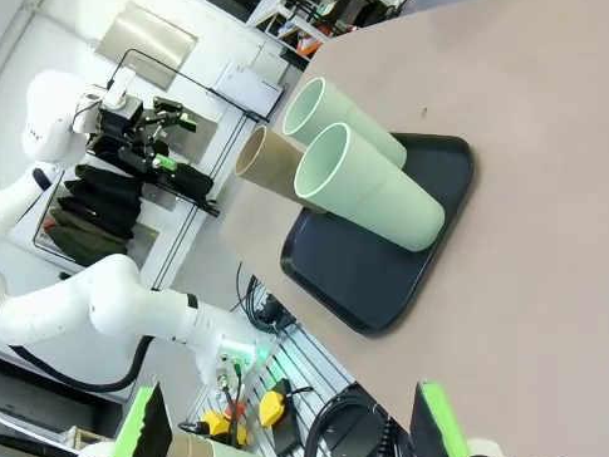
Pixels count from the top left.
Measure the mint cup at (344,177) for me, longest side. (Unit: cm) 17 centimeters
